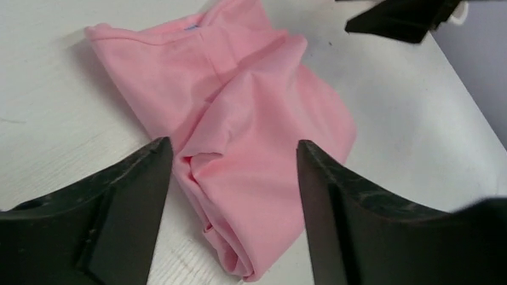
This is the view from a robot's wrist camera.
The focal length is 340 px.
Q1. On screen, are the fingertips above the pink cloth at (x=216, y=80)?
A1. No.

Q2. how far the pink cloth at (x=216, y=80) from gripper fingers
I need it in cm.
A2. Estimated at 16.3 centimeters.

